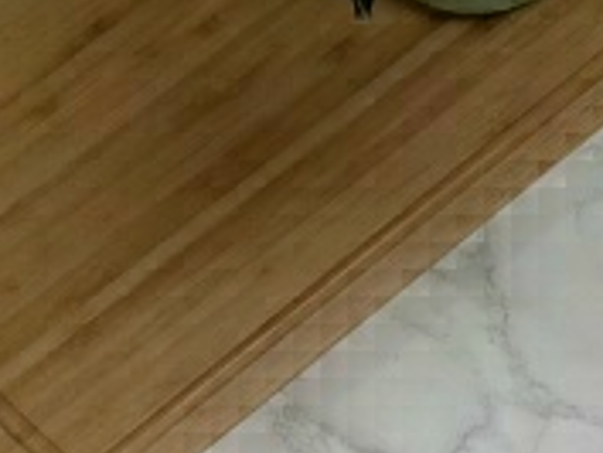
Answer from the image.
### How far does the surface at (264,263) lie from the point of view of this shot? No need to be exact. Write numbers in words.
Forty-four centimetres

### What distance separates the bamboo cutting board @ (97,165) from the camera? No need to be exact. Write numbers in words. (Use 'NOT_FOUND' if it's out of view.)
Forty-five centimetres

